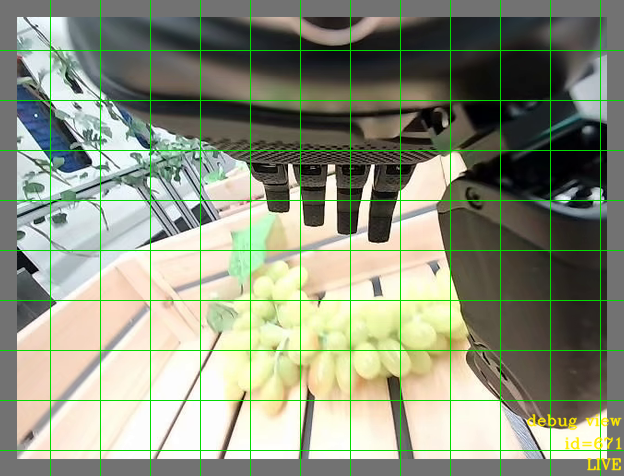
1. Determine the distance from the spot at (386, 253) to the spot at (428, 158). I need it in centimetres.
approximately 24.2 cm
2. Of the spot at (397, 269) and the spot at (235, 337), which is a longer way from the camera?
the spot at (397, 269)
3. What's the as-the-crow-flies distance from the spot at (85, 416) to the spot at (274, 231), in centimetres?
approximately 25.3 cm
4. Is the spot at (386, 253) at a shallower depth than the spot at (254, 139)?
nope
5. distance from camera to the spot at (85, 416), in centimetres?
approximately 26.0 cm
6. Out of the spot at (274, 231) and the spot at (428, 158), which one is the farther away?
the spot at (274, 231)
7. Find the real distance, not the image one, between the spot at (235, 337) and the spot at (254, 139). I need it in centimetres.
approximately 23.1 cm
